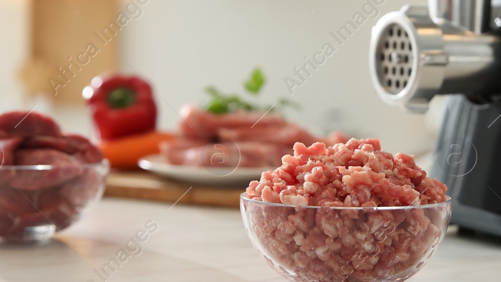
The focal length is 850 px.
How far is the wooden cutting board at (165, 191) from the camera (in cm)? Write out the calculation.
Endpoints: (106, 181), (239, 195)
True span ≈ 18.5 cm
Span in pixels = sqrt((239 - 106)^2 + (195 - 181)^2) = 134 px
Distance from the camera = focal length * true span / span in pixels = 850 * 18.5 / 134 = 117.4 cm
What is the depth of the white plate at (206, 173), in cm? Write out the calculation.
Endpoints: (138, 164), (259, 178)
True span ≈ 16.5 cm
Span in pixels = sqrt((259 - 138)^2 + (178 - 164)^2) = 122 px
Distance from the camera = focal length * true span / span in pixels = 850 * 16.5 / 122 = 115.0 cm
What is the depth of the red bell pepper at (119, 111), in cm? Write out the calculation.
Endpoints: (82, 96), (153, 96)
True span ≈ 13.2 cm
Span in pixels = 153 - 82 = 71 px
Distance from the camera = focal length * true span / span in pixels = 850 * 13.2 / 71 = 158.0 cm
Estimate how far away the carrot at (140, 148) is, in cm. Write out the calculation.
Endpoints: (100, 149), (175, 135)
True span ≈ 12.8 cm
Span in pixels = sqrt((175 - 100)^2 + (149 - 135)^2) = 76 px
Distance from the camera = focal length * true span / span in pixels = 850 * 12.8 / 76 = 143.2 cm
